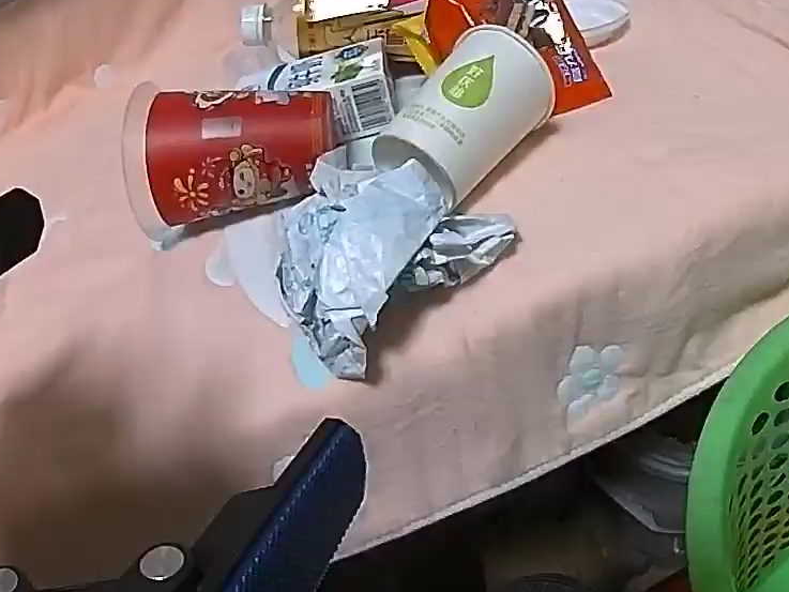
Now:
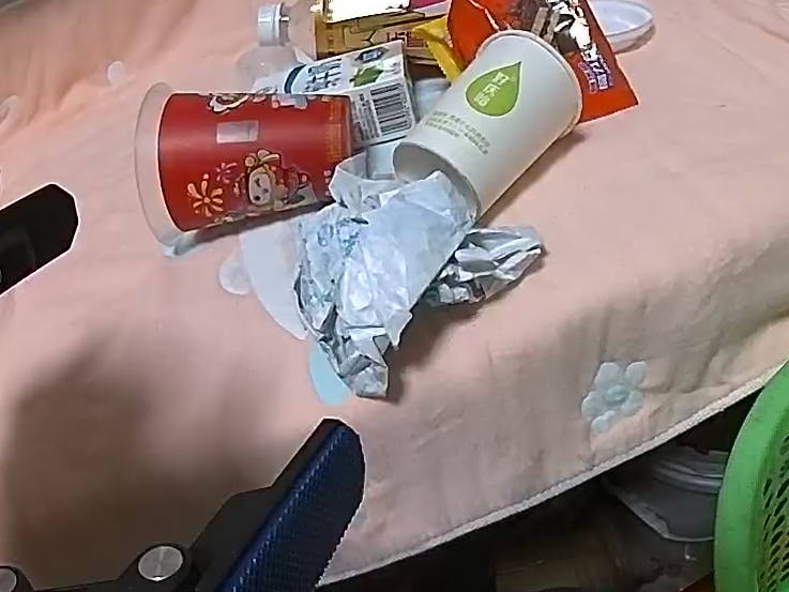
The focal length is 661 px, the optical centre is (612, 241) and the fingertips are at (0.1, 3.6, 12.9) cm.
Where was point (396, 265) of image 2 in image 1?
[372, 249]
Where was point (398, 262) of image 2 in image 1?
[375, 247]
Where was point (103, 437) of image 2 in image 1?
[89, 431]
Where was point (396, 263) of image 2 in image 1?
[373, 248]
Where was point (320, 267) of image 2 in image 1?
[301, 253]
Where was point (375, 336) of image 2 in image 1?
[353, 317]
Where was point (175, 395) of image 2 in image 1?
[161, 386]
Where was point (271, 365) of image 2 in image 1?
[255, 353]
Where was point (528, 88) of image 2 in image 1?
[501, 80]
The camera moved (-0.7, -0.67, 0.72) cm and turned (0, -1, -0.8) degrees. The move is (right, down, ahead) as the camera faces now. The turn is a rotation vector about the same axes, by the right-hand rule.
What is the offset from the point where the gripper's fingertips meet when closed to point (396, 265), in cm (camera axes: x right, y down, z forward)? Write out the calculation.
Match in image 1: (372, 249)
Lens distortion: too large to triangulate
Depth: about 22.7 cm
Right of the camera: about -7.7 cm
Down from the camera: about 0.9 cm
Offset = (right, down, depth) - fingertips = (-7.7, 0.9, 22.7) - (0.1, 3.6, 12.9) = (-7.8, -2.7, 9.8) cm
Between the fingers? no
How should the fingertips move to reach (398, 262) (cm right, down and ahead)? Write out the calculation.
Match in image 1: (375, 247)
Lens distortion: too large to triangulate
Depth: about 22.8 cm
Right of the camera: about -7.6 cm
Down from the camera: about 0.8 cm
Offset = (right, down, depth) - fingertips = (-7.6, 0.8, 22.8) - (0.1, 3.6, 12.9) = (-7.7, -2.8, 9.9) cm
Between the fingers? no
